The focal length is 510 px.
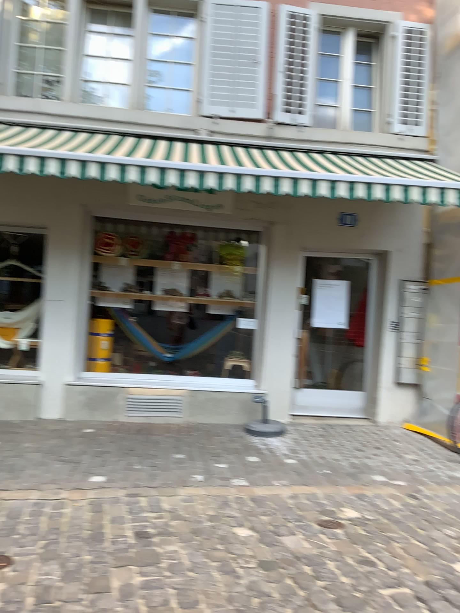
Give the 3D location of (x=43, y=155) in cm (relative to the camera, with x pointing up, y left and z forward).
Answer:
(125, 161, 442)

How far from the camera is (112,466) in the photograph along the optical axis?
428 cm

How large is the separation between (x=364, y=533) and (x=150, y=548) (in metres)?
1.32

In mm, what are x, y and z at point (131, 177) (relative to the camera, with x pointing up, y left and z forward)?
(1076, 853, 4484)

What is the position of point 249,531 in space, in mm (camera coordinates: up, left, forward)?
(-1432, -124, 3158)

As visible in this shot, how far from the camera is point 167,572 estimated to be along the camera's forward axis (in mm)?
2643

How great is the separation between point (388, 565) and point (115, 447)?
2795 millimetres

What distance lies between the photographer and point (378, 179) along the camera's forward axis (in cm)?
472

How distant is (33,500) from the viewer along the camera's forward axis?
3564 millimetres

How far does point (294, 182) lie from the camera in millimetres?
4598

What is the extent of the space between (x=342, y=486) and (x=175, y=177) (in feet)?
9.70

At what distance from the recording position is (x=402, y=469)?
177 inches

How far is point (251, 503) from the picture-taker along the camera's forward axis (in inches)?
143

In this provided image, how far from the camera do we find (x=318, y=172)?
15.6ft

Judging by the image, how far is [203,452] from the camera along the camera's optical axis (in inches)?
189

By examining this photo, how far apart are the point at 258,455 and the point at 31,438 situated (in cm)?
220

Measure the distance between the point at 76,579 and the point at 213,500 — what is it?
4.14 feet
